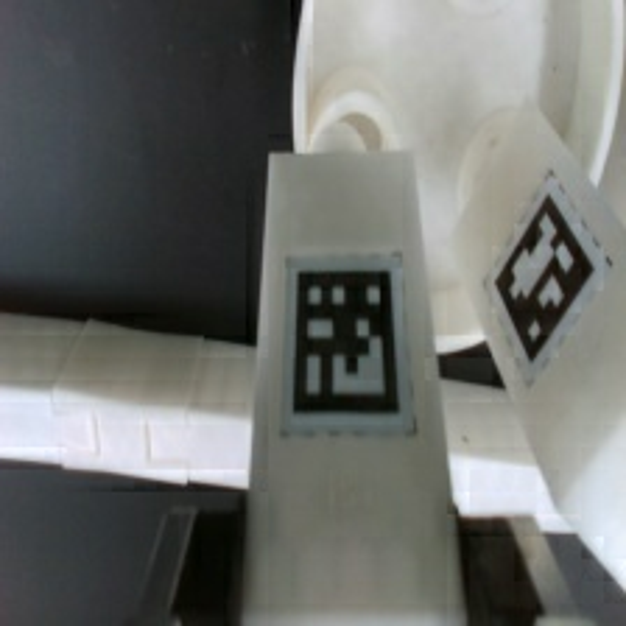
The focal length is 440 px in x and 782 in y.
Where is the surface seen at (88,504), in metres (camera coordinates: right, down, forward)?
(-0.115, 0.055, 0.222)

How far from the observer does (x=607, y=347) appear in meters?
0.11

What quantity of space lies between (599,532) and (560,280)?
0.125 ft

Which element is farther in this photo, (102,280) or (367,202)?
(102,280)

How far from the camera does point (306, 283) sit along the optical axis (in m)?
0.09

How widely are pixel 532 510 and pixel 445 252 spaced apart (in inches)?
2.90

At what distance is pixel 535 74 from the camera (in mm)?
163

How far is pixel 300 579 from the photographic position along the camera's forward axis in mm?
69

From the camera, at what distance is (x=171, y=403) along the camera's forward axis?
6.84 inches

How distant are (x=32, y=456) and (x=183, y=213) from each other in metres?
0.08

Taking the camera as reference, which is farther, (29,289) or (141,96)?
(29,289)

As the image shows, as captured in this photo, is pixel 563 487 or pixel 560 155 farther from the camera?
pixel 560 155

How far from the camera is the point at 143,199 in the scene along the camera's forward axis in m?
0.18

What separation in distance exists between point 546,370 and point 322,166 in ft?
0.22

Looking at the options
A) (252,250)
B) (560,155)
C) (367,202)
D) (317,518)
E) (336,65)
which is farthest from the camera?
(252,250)

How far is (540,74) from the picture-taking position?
16.3 cm

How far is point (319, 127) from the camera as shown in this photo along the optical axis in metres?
0.16

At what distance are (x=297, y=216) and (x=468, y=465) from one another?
122mm

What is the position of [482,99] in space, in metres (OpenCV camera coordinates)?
(0.062, -0.044, 0.166)

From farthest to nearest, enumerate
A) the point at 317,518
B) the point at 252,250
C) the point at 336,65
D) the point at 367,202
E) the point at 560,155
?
the point at 252,250, the point at 336,65, the point at 560,155, the point at 367,202, the point at 317,518

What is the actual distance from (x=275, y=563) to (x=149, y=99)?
132mm

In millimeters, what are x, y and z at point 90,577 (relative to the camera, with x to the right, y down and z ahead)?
(-121, 81, 236)

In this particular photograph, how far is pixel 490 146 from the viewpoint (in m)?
0.17
